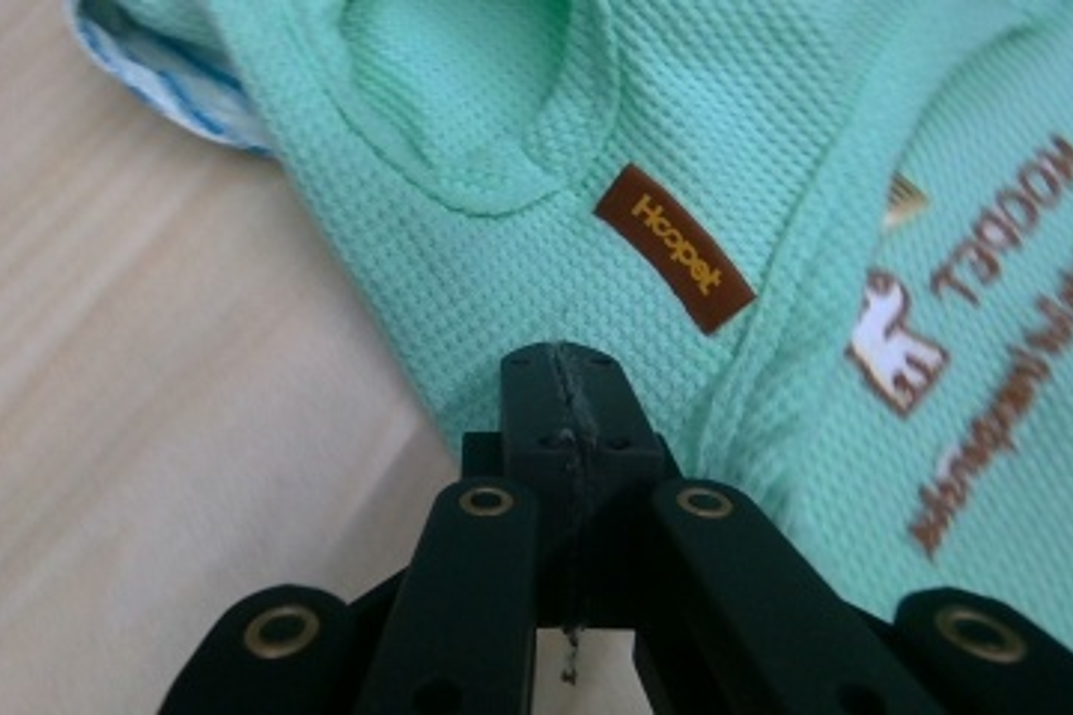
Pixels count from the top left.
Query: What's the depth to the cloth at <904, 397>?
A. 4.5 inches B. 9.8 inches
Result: A
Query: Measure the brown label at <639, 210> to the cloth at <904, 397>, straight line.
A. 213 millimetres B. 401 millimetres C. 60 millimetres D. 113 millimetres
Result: C
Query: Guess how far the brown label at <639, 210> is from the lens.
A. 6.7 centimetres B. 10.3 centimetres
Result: B
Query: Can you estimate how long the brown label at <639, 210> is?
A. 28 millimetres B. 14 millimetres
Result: A
